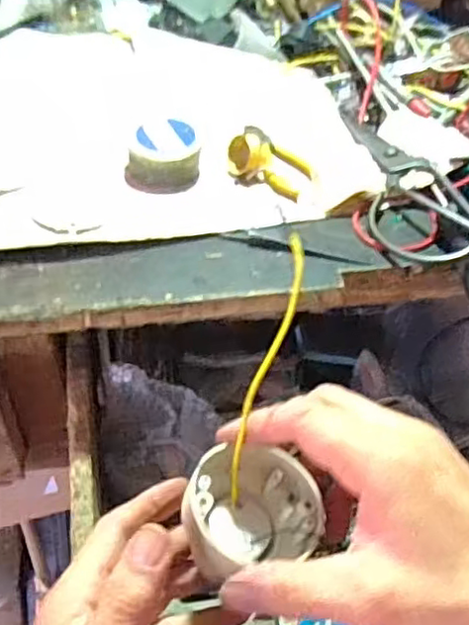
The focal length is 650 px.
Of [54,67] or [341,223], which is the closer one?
[341,223]

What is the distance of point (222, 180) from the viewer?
0.486 metres

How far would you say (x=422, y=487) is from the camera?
0.250 meters

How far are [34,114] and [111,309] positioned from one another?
9.45 inches

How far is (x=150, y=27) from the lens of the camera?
644 millimetres

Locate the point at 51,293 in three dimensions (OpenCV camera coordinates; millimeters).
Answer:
(-110, -12, 389)

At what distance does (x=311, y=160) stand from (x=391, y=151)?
58mm

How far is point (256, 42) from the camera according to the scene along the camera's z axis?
1.967ft

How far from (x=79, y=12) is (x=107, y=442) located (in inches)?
17.13

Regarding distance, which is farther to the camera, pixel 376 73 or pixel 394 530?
pixel 376 73

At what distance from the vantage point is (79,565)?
0.288 metres

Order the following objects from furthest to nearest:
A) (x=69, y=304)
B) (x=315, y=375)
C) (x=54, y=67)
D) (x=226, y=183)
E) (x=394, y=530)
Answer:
(x=54, y=67) → (x=315, y=375) → (x=226, y=183) → (x=69, y=304) → (x=394, y=530)

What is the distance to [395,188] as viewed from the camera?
1.520ft

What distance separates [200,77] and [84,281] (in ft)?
0.870

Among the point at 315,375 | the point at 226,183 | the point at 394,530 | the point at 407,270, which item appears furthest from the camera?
the point at 315,375

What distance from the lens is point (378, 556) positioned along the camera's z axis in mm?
249

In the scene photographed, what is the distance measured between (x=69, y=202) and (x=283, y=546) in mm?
272

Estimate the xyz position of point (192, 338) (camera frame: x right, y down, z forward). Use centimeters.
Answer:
(-3.5, 2.2, 53.4)

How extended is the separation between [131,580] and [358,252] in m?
0.260

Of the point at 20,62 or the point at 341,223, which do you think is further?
the point at 20,62

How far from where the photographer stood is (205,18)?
656mm

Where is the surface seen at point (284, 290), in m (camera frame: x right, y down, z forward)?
(0.031, -0.013, 0.401)

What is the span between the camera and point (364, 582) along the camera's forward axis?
243 mm
